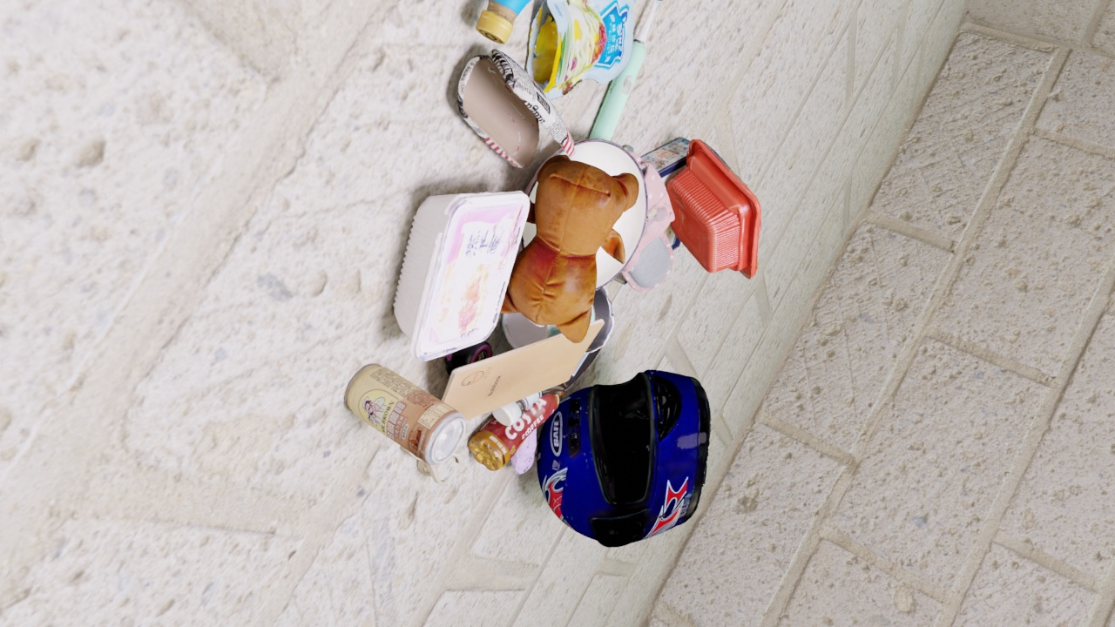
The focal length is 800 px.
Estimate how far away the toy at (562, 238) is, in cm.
88.2
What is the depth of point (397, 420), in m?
0.77
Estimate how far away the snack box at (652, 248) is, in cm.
121.6
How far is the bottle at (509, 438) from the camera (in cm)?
111.6
